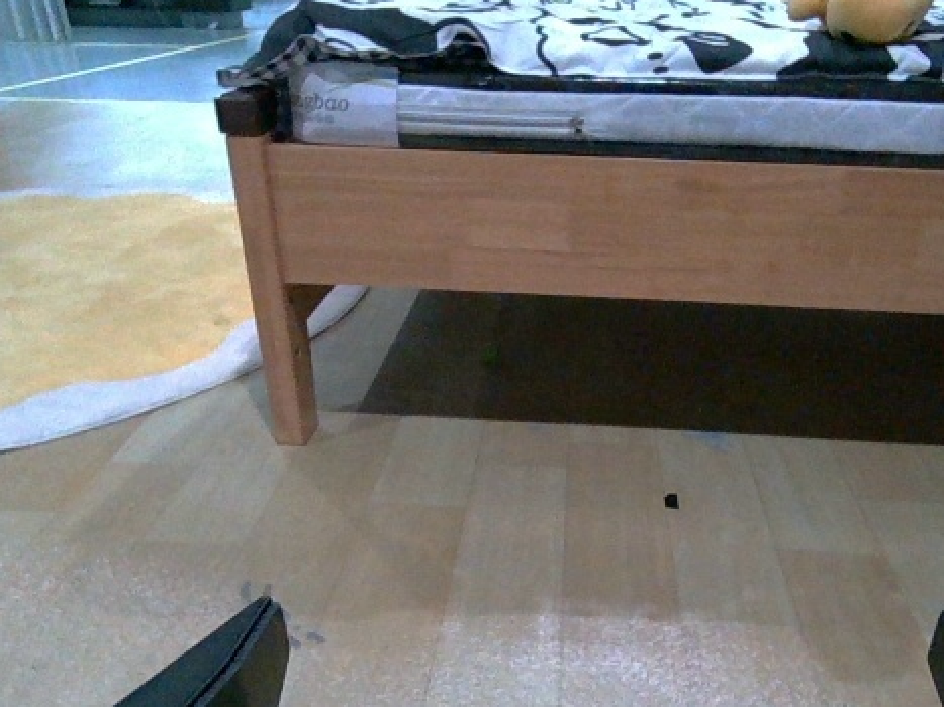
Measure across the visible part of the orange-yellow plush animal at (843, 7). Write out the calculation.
True span: about 16.0 cm
Edges: (789, 7), (928, 7)
Apparent span = 928 - 789 = 139 px
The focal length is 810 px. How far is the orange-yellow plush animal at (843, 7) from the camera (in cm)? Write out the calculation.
Depth = focal length * true span / apparent span = 810 * 16.0 / 139 = 93.2 cm
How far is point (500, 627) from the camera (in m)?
0.843
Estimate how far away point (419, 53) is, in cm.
84.8
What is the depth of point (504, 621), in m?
0.849
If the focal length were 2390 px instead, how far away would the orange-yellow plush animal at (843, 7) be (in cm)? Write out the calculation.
Depth = focal length * true span / apparent span = 2390 * 16.0 / 139 = 275.1 cm
